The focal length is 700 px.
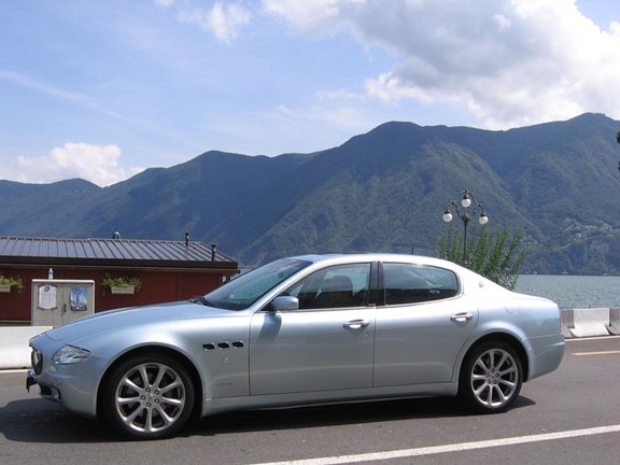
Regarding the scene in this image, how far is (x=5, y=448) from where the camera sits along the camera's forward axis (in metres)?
5.22

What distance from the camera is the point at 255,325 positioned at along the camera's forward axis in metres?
5.79

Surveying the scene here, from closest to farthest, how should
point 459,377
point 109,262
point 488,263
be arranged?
point 459,377, point 109,262, point 488,263

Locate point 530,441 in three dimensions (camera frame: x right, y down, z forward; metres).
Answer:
(1.80, 1.71, 5.74)

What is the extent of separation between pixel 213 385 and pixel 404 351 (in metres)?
1.75

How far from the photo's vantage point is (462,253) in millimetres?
32379

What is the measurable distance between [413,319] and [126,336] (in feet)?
8.35

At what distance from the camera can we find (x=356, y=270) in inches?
254

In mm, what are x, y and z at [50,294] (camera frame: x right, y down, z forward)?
(-4842, 1154, 12987)

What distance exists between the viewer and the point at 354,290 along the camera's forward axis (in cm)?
634

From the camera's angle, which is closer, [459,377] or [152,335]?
[152,335]

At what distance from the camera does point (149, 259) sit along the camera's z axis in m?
18.7

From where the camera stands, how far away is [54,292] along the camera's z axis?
13.0 m

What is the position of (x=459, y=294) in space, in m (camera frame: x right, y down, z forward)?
(1.43, 0.60, 6.74)

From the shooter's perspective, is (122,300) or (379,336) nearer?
(379,336)

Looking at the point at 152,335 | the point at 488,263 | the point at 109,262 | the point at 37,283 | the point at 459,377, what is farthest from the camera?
the point at 488,263

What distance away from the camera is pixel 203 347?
18.4 feet

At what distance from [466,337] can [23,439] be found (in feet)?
12.8

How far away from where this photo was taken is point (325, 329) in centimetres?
599

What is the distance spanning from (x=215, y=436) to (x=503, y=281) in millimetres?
29355

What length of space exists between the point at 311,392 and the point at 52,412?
96.5 inches

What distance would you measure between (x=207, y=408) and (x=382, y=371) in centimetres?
158

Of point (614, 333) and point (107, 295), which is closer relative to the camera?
point (614, 333)
